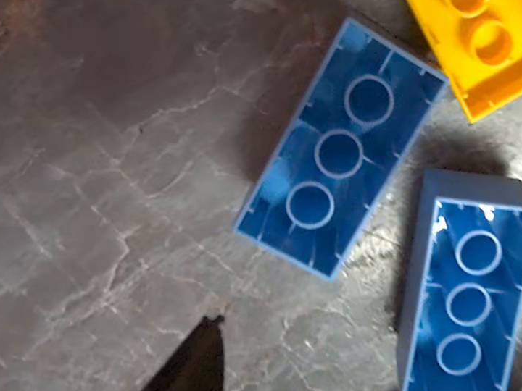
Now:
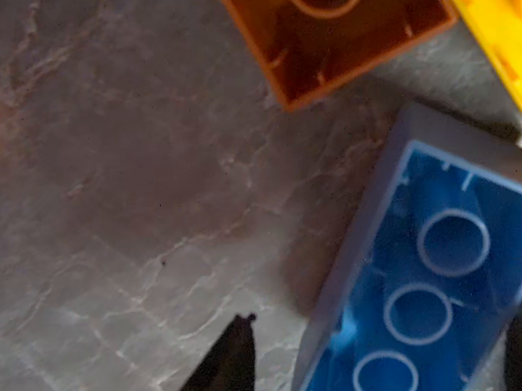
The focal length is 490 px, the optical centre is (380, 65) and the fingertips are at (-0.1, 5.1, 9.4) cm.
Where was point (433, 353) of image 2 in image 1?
[346, 190]
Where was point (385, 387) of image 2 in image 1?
[309, 212]
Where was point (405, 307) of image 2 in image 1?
[329, 150]
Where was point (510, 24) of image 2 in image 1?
out of view
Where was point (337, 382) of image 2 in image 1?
[274, 205]
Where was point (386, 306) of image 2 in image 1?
[316, 146]
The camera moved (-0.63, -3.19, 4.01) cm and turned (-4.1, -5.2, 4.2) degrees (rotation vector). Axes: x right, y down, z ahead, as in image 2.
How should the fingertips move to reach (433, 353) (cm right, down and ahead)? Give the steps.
Match in image 1: (346, 190)
Lens distortion: small
Without the rotation = (346, 190) rotated by (4.1, 5.2, -4.2) degrees = (399, 154)
Parallax in y = 154 - 353 = -199 px
Pixels from centre = 154 - 65 = 89 px
Depth = (focal length * move down - pixels from centre * move ahead) / parallax = (490 * (-3.19) - 89 * 4.01) / (-199) = (-1563.1 - 356.89) / (-199) = -1919.99 / (-199) = 9.6 cm
Right of the camera ~ 1.0 cm
Down from the camera ~ 5.3 cm
Offset = (right, down, depth) - fingertips = (1.0, 5.3, 9.6) - (-0.1, 5.1, 9.4) = (1.1, 0.2, 0.2) cm
If I closed now, would that point be between the fingertips? yes
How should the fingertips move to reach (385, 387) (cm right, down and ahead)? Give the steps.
Match in image 1: (309, 212)
Lens distortion: small
Without the rotation = (309, 212) rotated by (4.1, 5.2, -4.2) degrees = (364, 177)
Parallax in y = 177 - 387 = -210 px
Pixels from centre = 177 - 65 = 112 px
Depth = (focal length * move down - pixels from centre * move ahead) / parallax = (490 * (-3.19) - 112 * 4.01) / (-210) = (-1563.1 - 449.12) / (-210) = -2012.22 / (-210) = 9.6 cm
Right of the camera ~ 0.1 cm
Down from the camera ~ 5.9 cm
Offset = (right, down, depth) - fingertips = (0.1, 5.9, 9.6) - (-0.1, 5.1, 9.4) = (0.2, 0.8, 0.2) cm
If I closed now, would that point be between the fingertips? yes
